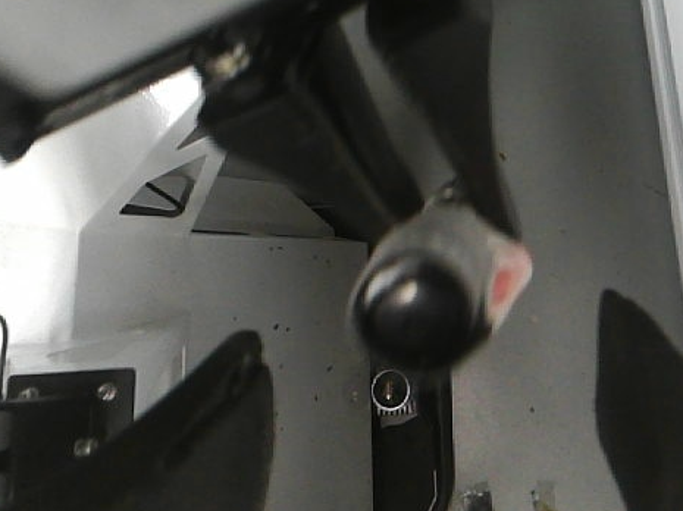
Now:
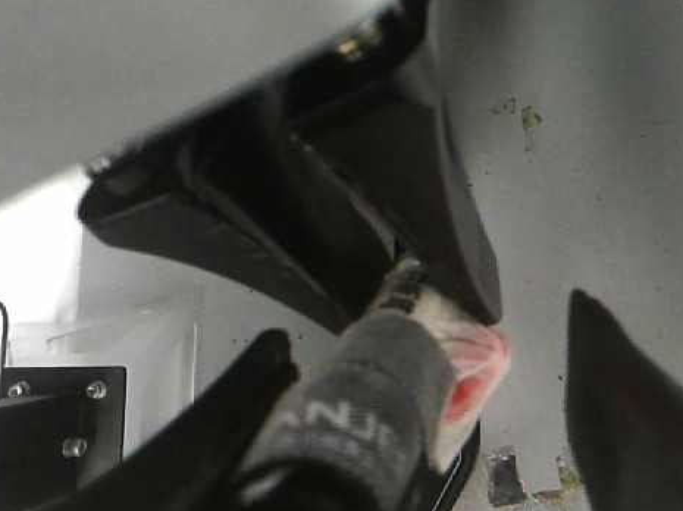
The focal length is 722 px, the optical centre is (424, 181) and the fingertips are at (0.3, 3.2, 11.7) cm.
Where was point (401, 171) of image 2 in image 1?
[459, 92]
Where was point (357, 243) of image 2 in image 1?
[401, 176]
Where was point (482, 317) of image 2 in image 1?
[508, 232]
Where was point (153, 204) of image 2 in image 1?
[267, 110]
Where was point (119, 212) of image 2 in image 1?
[239, 115]
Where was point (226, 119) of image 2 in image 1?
[323, 39]
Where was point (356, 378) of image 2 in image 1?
[438, 227]
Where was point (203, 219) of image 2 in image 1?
[300, 128]
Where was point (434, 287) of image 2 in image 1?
[470, 204]
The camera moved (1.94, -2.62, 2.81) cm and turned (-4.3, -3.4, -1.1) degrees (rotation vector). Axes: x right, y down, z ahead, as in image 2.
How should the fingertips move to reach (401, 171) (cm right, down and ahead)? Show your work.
In image 1: (459, 92)
Lens distortion: small
Without the rotation = (459, 92) rotated by (4.3, 3.4, 1.1) degrees = (505, 37)
Parallax in y = 37 - 171 = -134 px
Pixels from centre = 37 - 181 = -144 px
Depth = (focal length × move down - pixels from centre × move ahead) / parallax = (722 × (-2.62) - (-144) × 2.81) / (-134) = (-1891.64 - (-404.64)) / (-134) = -1487 / (-134) = 11.1 cm
Right of the camera = (x - centre x) × depth / focal length = (401 - 424) × 11.1 / 722 = -0.4 cm
Down from the camera = (y - centre y) × depth / focal length = (171 - 181) × 11.1 / 722 = -0.2 cm
Offset = (right, down, depth) - fingertips = (-0.4, -0.2, 11.1) - (0.3, 3.2, 11.7) = (-0.7, -3.4, -0.6) cm
Would closing now pinch that exact spot? no
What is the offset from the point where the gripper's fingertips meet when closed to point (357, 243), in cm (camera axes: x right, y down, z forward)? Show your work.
In image 1: (401, 176)
Lens distortion: small
Without the rotation = (401, 176) rotated by (4.3, 3.4, 1.1) degrees = (444, 122)
Parallax in y = 122 - 243 = -121 px
Pixels from centre = 122 - 181 = -59 px
Depth = (focal length × move down - pixels from centre × move ahead) / parallax = (722 × (-2.62) - (-59) × 2.81) / (-121) = (-1891.64 - (-165.79)) / (-121) = -1725.85 / (-121) = 14.3 cm
Right of the camera = (x - centre x) × depth / focal length = (357 - 424) × 14.3 / 722 = -1.3 cm
Down from the camera = (y - centre y) × depth / focal length = (243 - 181) × 14.3 / 722 = 1.2 cm
Offset = (right, down, depth) - fingertips = (-1.3, 1.2, 14.3) - (0.3, 3.2, 11.7) = (-1.6, -2.0, 2.6) cm
Would closing now pinch that exact spot? no
